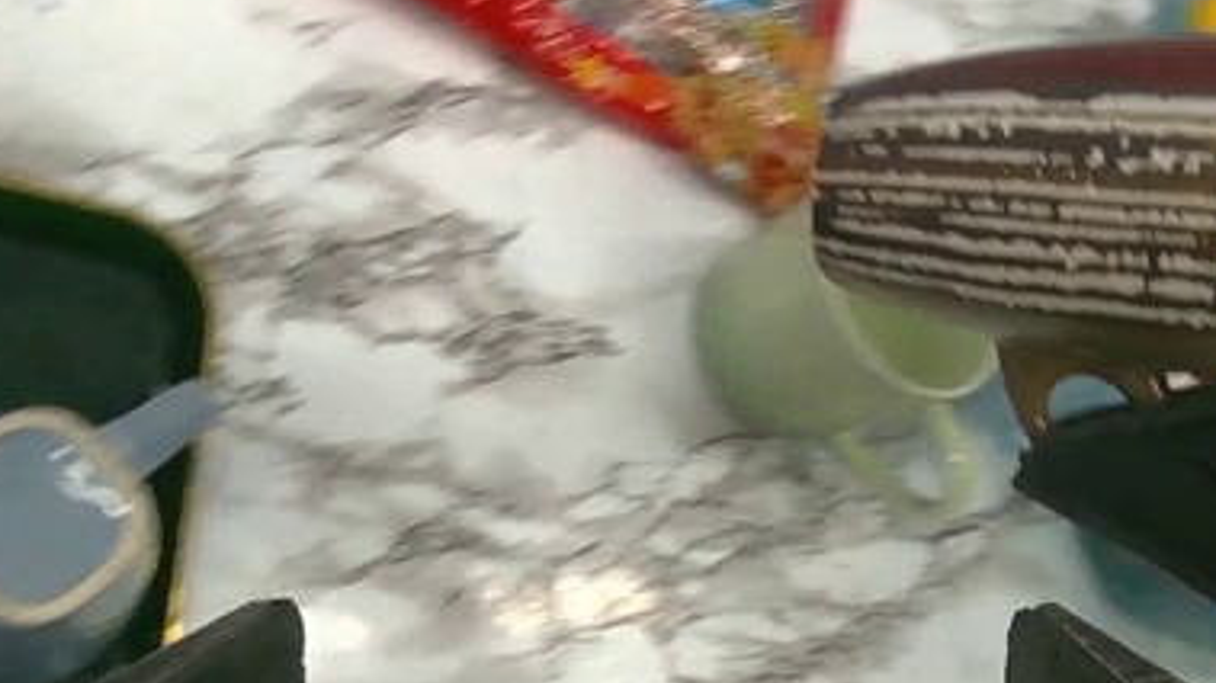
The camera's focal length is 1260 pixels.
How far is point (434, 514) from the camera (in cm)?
41.6
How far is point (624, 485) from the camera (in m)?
0.458
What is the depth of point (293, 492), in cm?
39.1
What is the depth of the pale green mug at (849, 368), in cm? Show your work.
Physical size ≈ 12.1 cm
Edges: (713, 270), (978, 462)
Size in pixels = √((978 − 713)² + (462 − 270)²) = 327 px
Depth = focal length × physical size ÷ size in pixels = 1260 × 12.1 ÷ 327 = 46.6 cm
